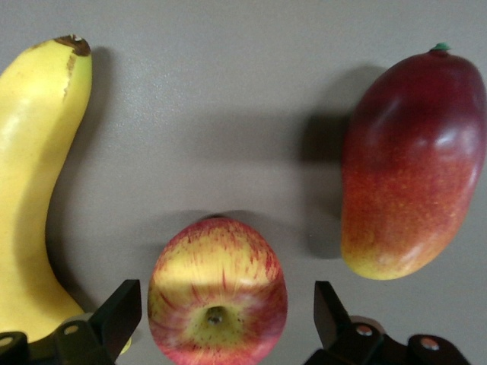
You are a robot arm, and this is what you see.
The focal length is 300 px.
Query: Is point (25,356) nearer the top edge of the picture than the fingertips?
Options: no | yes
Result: no
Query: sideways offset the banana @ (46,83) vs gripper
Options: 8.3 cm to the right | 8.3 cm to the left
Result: 8.3 cm to the left
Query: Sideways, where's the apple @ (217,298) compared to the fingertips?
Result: 0.2 cm to the left.
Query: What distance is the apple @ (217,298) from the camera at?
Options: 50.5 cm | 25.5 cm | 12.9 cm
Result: 12.9 cm
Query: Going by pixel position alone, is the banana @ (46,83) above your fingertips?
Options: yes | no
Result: yes
